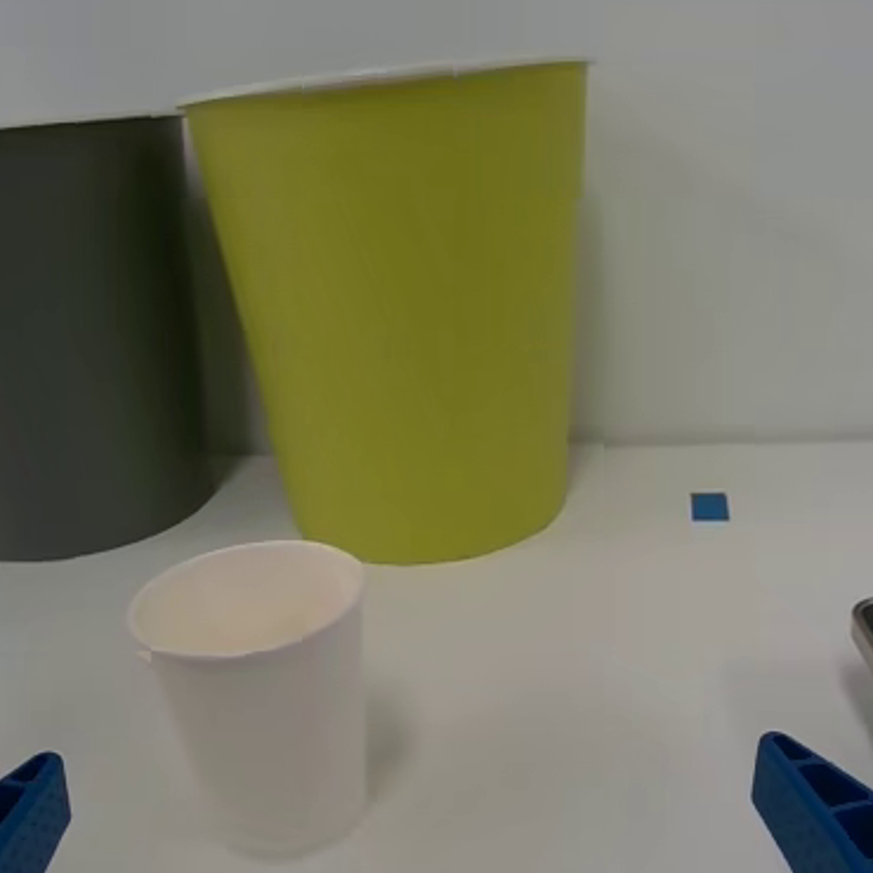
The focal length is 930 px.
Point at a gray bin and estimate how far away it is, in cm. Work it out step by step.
Location: (38, 329)
Endpoints: (9, 131), (46, 557)
Apparent size = √((46 - 9)² + (557 - 131)²) = 428 px
Actual size ≈ 22.5 cm
Distance from the camera = focal length × actual size / apparent size = 930 × 22.5 / 428 = 48.9 cm
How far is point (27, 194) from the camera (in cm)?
43.6
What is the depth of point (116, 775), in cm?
33.6
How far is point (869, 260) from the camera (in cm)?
53.0
